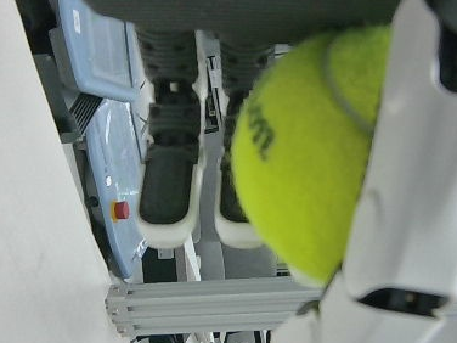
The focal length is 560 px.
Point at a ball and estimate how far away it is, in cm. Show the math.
Pixel: (306, 118)
Endpoints: (276, 251), (328, 32)
Size in pixels = sqrt((328 - 276)^2 + (251 - 32)^2) = 225 px
Actual size ≈ 4.4 cm
Distance = focal length * actual size / size in pixels = 560 * 4.4 / 225 = 11.0 cm
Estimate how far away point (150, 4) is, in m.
0.096
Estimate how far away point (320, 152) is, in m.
0.102
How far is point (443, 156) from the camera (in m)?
0.078
